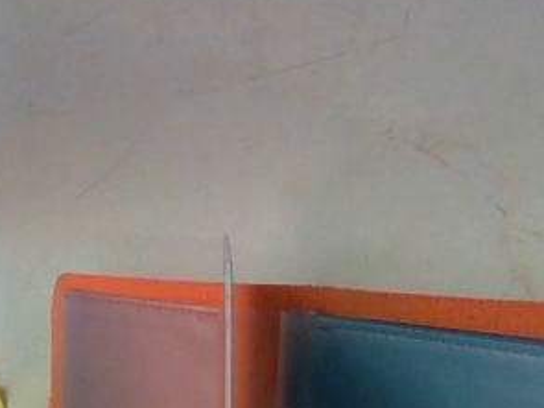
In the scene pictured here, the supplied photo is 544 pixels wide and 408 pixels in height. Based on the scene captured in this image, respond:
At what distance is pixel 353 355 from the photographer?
0.108 m

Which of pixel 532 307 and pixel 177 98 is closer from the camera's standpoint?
pixel 532 307

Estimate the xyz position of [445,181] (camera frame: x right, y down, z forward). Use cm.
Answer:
(2.7, -0.3, 11.5)

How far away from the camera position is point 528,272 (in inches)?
4.07

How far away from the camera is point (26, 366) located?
0.715 ft

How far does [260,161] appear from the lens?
0.147 m

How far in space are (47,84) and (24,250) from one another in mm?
52

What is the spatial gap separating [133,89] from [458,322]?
10.9 centimetres

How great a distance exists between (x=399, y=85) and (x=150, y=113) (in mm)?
74

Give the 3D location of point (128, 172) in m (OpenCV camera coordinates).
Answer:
(-0.036, -0.008, 0.183)

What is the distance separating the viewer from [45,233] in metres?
0.214

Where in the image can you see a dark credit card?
(227, 392)

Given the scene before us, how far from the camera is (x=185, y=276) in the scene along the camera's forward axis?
6.36 inches

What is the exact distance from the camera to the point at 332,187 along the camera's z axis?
13.2 centimetres

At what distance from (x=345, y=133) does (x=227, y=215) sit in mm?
34

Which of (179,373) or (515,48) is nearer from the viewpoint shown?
(515,48)

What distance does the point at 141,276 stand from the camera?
174 millimetres

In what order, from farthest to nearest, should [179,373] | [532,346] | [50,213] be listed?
[50,213], [179,373], [532,346]
